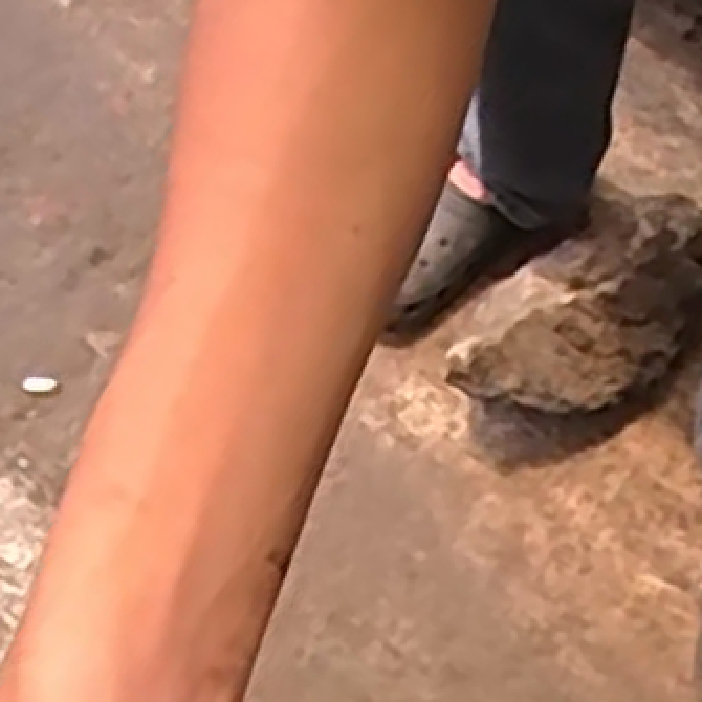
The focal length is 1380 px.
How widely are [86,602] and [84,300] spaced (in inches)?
34.42

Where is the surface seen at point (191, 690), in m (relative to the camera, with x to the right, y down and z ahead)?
(-0.033, 0.069, 0.288)

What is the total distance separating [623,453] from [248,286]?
0.811 metres

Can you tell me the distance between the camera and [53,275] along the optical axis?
3.752ft

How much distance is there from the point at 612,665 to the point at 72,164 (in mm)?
611

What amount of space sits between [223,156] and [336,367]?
0.057 metres

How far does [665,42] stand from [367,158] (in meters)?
1.051

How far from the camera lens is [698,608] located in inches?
39.85

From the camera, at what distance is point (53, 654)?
10.79 inches

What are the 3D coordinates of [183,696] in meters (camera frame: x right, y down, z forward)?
(-0.034, 0.070, 0.286)

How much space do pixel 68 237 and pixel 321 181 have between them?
871mm

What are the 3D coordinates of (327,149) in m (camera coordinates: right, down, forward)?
(-0.005, -0.048, 0.325)

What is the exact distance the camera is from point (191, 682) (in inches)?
11.35

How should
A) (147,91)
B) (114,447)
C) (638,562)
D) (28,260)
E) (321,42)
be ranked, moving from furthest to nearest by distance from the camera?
(147,91)
(28,260)
(638,562)
(321,42)
(114,447)

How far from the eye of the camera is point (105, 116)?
1252 mm

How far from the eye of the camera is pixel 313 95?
0.326m

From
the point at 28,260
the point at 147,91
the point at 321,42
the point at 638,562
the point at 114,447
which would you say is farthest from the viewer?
the point at 147,91

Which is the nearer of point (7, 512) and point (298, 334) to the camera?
point (298, 334)

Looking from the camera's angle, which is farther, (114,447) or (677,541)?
(677,541)

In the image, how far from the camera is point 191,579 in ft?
0.960

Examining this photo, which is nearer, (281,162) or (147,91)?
(281,162)

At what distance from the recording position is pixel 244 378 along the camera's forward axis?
30.8 cm

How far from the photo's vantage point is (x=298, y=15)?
1.084ft
